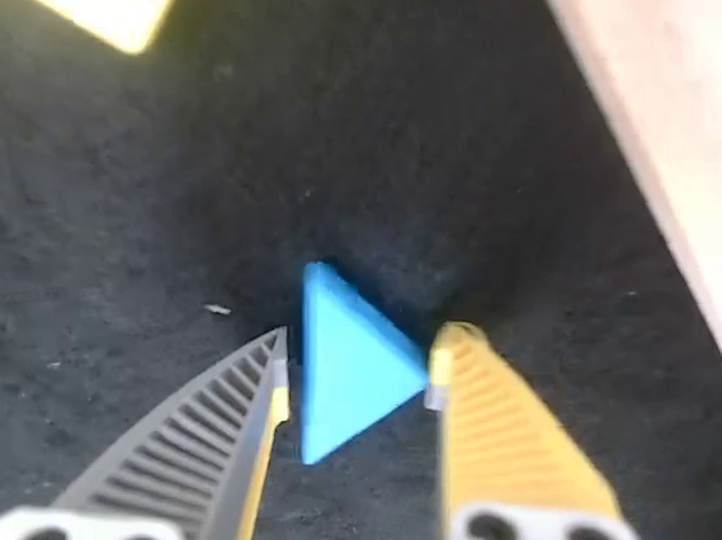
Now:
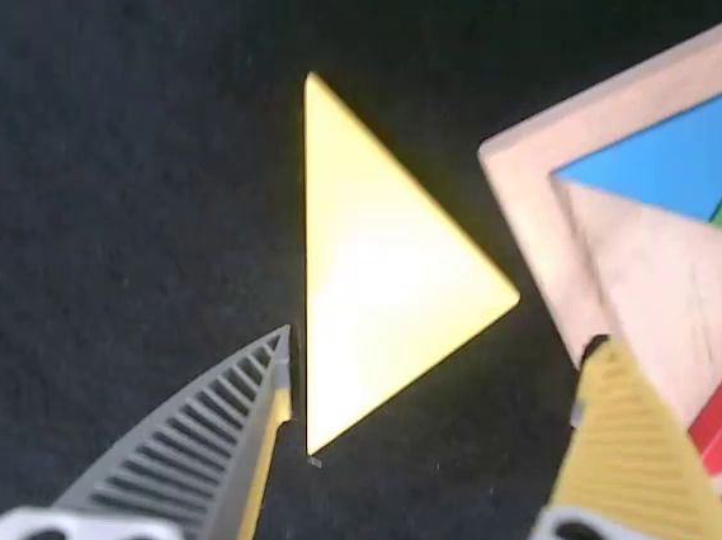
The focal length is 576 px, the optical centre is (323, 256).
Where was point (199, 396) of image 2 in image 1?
on the gripper
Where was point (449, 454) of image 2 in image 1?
[411, 281]
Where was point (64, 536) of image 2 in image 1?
on the gripper
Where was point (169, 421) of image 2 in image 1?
on the gripper
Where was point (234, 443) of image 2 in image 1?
on the gripper
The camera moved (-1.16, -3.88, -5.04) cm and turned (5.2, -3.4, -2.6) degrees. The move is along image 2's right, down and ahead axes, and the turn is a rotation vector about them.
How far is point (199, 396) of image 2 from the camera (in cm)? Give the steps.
In image 1: it moves with the camera, so can't triangulate
Depth: about 10.2 cm
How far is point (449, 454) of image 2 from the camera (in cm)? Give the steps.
In image 1: (411, 281)
Lens distortion: small
With the camera's turn undone = (411, 281) rotated by (-5.2, 3.4, 2.6) degrees = (445, 339)
Shift in y = 339 - 454 = -115 px
Pixels from centre = 339 - 256 = 83 px
Depth = (focal length * move down - pixels from centre * move ahead) / shift = (576 * (-3.88) - 83 * (-5.04)) / (-115) = (-2234.88 - (-418.32)) / (-115) = -1816.56 / (-115) = 15.8 cm
